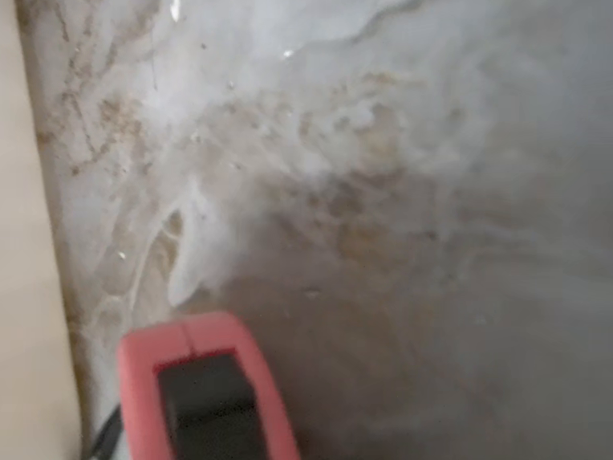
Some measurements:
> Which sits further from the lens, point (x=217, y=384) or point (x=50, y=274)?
point (x=50, y=274)
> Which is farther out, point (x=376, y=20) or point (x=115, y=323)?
point (x=115, y=323)
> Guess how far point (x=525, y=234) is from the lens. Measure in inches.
3.0 inches
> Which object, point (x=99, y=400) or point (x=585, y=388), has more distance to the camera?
point (x=99, y=400)
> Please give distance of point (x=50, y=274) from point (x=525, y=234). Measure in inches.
4.7 inches
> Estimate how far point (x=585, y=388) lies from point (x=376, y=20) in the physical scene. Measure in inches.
2.1 inches
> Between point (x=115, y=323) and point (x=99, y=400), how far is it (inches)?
1.0 inches
